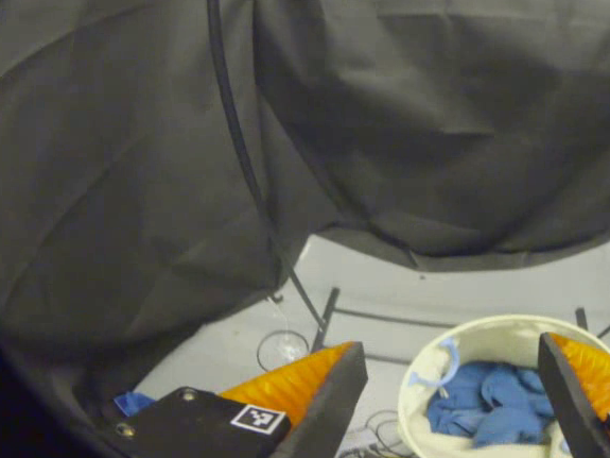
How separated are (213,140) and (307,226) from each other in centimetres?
50.2

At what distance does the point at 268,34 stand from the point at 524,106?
0.776m

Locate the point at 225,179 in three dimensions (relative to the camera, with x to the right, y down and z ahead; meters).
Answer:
(-0.247, -0.155, 0.997)

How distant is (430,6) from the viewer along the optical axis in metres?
0.637

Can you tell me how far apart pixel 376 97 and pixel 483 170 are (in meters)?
0.399

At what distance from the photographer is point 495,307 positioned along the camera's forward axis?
91.2 centimetres

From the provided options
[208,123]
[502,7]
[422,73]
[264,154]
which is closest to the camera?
[502,7]

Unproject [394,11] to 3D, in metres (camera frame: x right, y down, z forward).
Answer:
(0.177, -0.631, 0.684)

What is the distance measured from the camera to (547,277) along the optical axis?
0.923 meters

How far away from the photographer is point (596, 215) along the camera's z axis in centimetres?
83.9

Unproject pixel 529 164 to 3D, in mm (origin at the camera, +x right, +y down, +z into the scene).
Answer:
(631, -201, 785)

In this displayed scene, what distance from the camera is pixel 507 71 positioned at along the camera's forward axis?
0.644 meters

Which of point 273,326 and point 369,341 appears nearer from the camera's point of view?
point 369,341

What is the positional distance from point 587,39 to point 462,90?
383mm

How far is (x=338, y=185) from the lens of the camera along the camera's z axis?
1154 mm

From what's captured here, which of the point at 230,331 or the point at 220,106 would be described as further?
the point at 230,331

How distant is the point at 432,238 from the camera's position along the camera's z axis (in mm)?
1069

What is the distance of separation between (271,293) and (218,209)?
0.417 meters

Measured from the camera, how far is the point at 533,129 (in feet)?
2.347

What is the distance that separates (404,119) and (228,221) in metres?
0.636

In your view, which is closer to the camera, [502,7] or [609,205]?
[502,7]

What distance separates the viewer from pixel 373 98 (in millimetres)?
845

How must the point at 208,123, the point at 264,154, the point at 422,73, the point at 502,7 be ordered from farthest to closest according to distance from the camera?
the point at 264,154 → the point at 208,123 → the point at 422,73 → the point at 502,7
